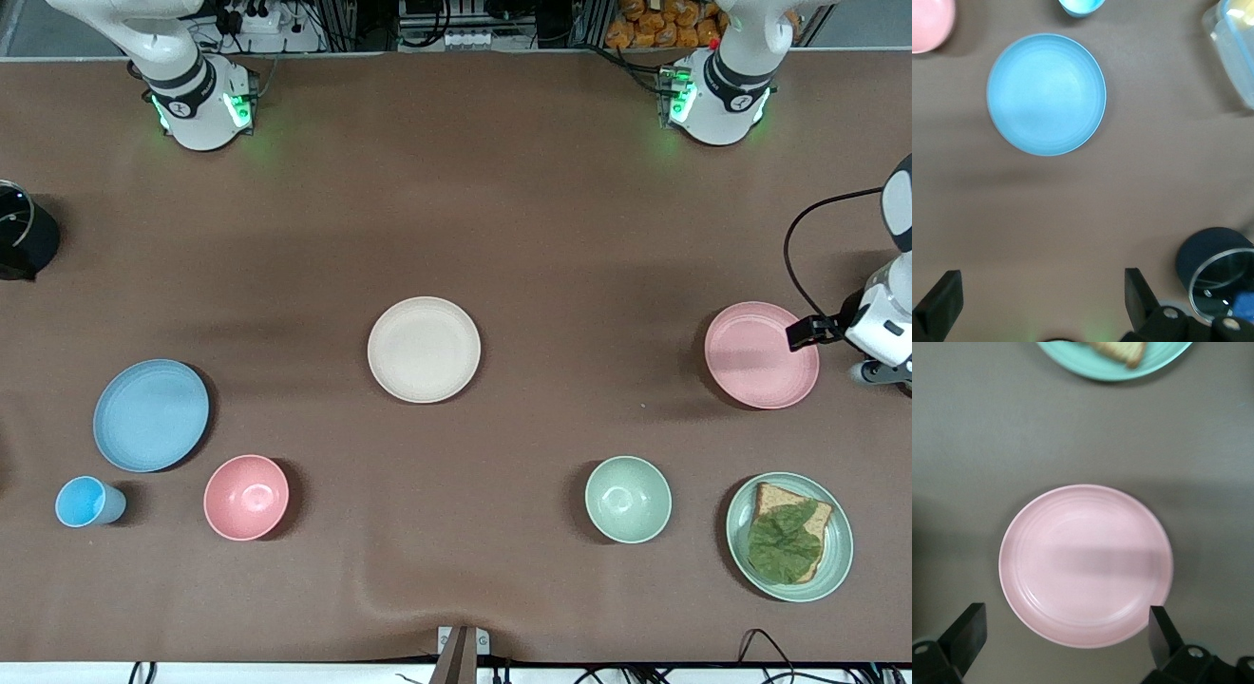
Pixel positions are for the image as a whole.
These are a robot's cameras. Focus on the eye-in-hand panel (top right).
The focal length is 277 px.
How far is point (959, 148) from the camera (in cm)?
51.6
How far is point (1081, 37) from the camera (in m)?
0.459
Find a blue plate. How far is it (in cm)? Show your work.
Position in the image: (1046, 94)
Opposite edges: (1046, 33), (1046, 156)
Size in pixels = 156 - 33 = 123 px
Real size ≈ 20.7 cm
Distance = focal length * real size / size in pixels = 277 * 20.7 / 123 = 46.6 cm
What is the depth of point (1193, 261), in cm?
50.8
